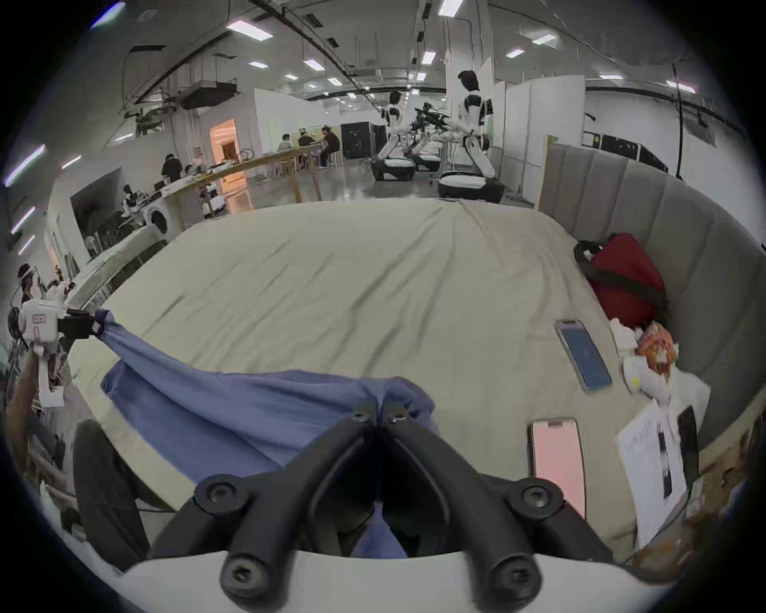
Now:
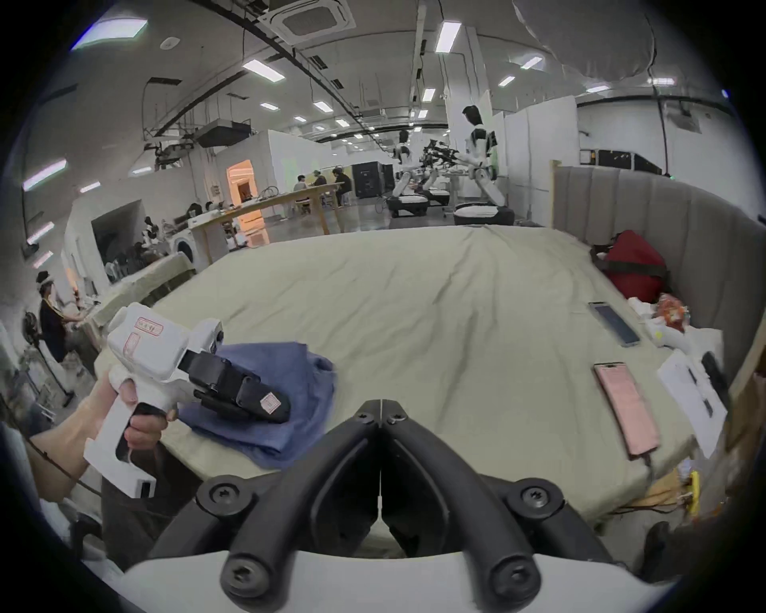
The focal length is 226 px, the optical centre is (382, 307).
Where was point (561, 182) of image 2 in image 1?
[555, 161]
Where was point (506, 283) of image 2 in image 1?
[457, 283]
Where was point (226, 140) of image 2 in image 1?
[210, 101]
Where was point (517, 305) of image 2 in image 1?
[460, 317]
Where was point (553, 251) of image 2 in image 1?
[531, 241]
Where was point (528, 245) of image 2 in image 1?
[503, 230]
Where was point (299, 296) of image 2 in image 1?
[234, 285]
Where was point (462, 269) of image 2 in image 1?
[411, 258]
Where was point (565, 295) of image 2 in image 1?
[529, 305]
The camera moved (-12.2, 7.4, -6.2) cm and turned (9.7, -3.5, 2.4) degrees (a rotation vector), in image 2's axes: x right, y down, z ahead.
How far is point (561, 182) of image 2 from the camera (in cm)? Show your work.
Match in image 1: (555, 161)
Lens distortion: too large to triangulate
Depth by eye: about 76.2 cm
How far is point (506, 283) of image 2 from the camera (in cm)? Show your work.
Match in image 1: (457, 283)
Lens distortion: too large to triangulate
Depth by eye: about 49.2 cm
